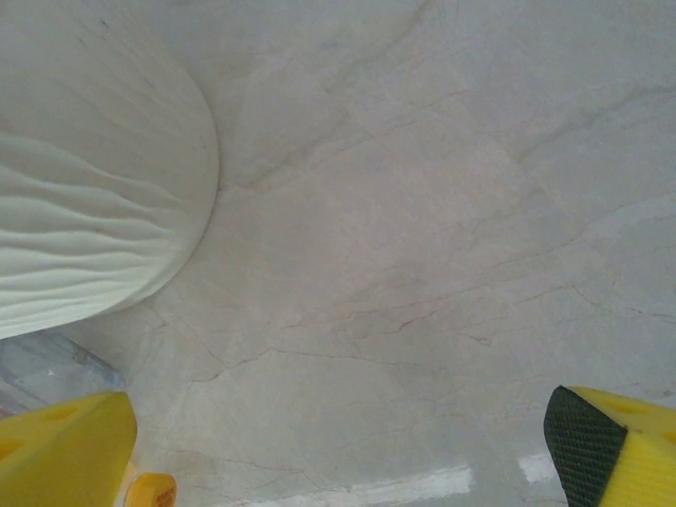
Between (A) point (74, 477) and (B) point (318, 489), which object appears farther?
(B) point (318, 489)

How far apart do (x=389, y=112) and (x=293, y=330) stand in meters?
0.165

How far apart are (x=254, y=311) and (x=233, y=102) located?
15.3 centimetres

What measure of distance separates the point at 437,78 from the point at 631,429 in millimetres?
261

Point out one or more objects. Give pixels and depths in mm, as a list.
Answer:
- bin wall (95,211): 183 mm

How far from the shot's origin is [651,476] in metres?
0.064

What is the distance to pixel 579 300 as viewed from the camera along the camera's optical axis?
26.1cm

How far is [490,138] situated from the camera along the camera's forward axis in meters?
0.274

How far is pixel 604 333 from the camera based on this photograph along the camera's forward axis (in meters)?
0.257

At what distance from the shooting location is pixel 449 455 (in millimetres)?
268

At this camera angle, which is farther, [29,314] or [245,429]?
[245,429]

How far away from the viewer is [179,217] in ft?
0.844

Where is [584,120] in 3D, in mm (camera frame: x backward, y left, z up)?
(-265, -162, 86)

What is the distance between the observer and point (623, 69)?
0.263 metres

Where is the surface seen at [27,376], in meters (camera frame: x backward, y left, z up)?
(-0.292, 0.217, -0.086)

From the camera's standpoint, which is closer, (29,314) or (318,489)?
(29,314)

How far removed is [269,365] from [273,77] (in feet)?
0.679

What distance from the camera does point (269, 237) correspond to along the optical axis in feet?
0.968
